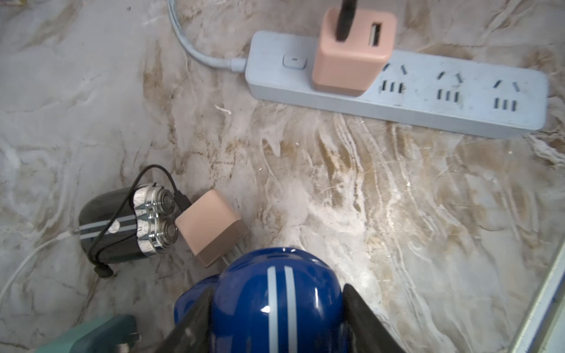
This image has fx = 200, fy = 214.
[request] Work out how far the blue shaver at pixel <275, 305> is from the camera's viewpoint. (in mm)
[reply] 70 mm
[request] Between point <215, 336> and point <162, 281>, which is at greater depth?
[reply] point <162, 281>
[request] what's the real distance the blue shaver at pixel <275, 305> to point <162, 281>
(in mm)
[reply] 155 mm
